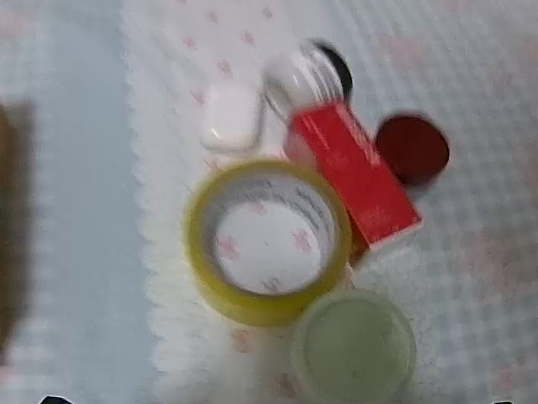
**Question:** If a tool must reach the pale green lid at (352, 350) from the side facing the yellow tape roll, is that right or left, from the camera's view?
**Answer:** left

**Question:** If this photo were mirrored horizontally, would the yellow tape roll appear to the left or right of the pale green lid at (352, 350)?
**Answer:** right

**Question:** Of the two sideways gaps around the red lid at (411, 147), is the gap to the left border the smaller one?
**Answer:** no

